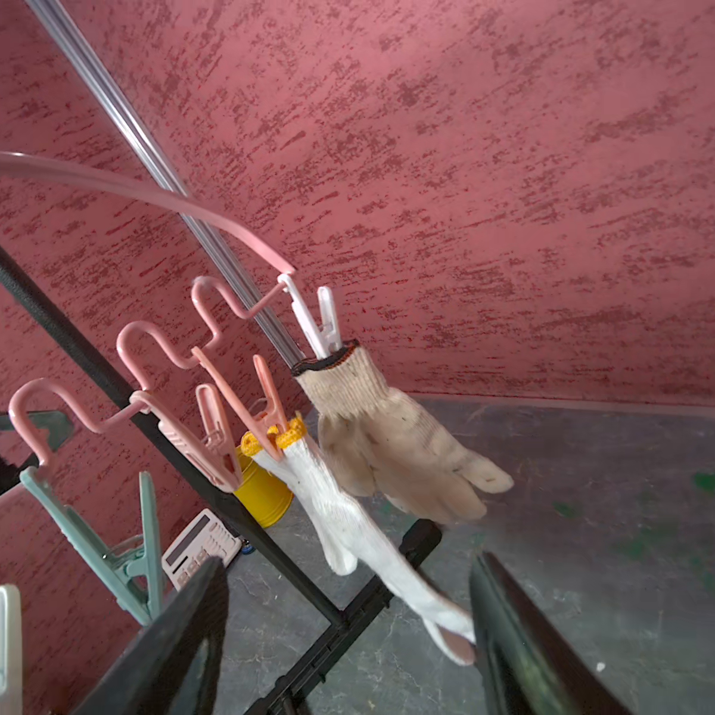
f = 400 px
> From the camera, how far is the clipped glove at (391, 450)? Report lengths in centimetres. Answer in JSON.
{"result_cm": 31.4}
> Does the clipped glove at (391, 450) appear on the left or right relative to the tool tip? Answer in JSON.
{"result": "right"}
